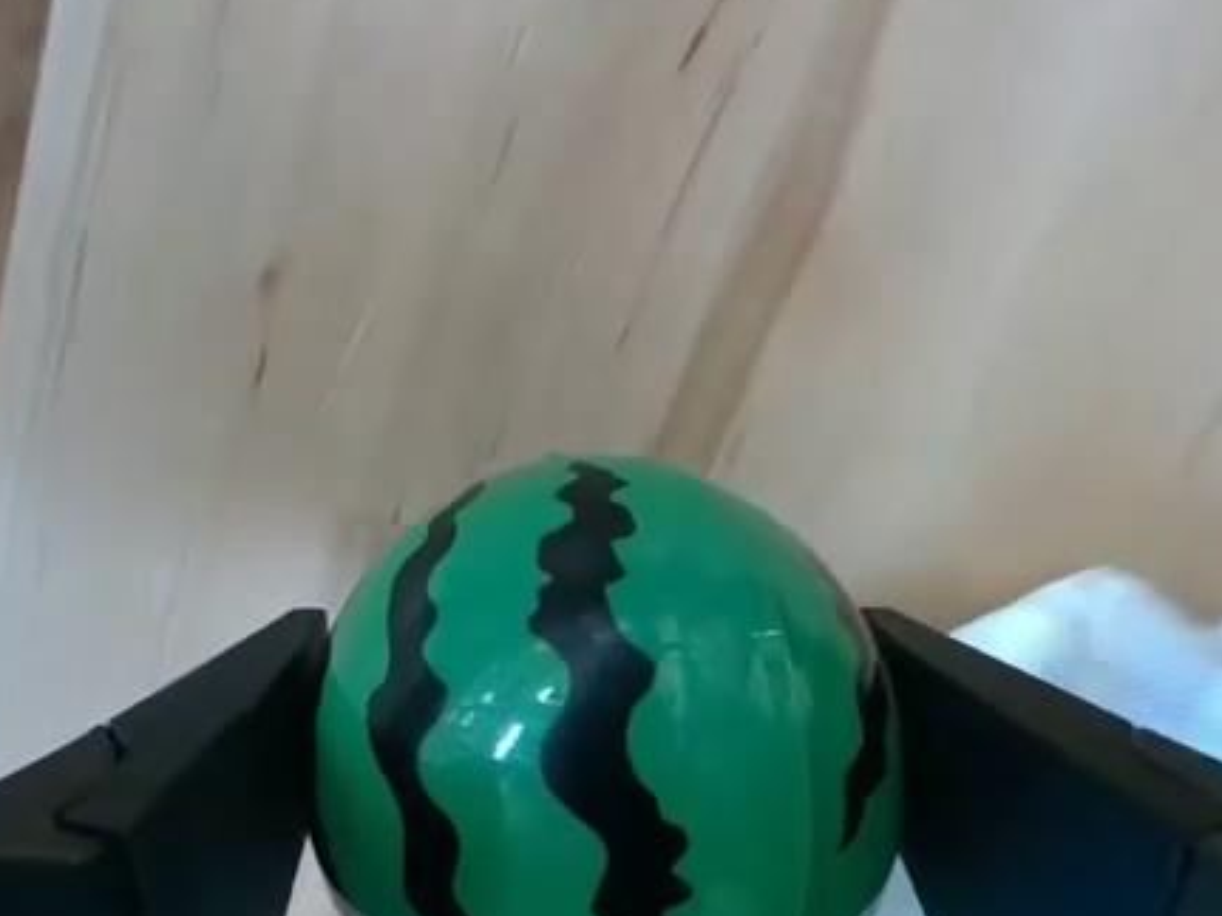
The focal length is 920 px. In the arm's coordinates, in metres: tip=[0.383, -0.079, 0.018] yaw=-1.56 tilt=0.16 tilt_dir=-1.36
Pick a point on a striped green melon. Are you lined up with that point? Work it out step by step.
Striped green melon: pixel (591, 724)
Where the gripper would land: (611, 658)
Offset right in the image ≈ -0.010 m
Offset up in the image ≈ 0.013 m (as if seen from straight overhead; perspective puts the point's pixel below the landing spot)
Image right, in the arm's axes = (cos(yaw), sin(yaw)) = (cos(-1.56), sin(-1.56)) = (0.011, -1.000)
Image up, in the arm's axes = (-sin(yaw), cos(yaw)) = (1.000, 0.011)
Move = offset right · image right + offset up · image up = -0.010 · (0.011, -1.000) + 0.013 · (1.000, 0.011) = (0.013, 0.010) m
New position = tip + move = (0.383, -0.079) + (0.013, 0.010) = (0.396, -0.069) m
Distance to move = √(0.013² + 0.010²) = 0.016 m
Lined up (within 0.02 m)? 0.016 < 0.02, so yes
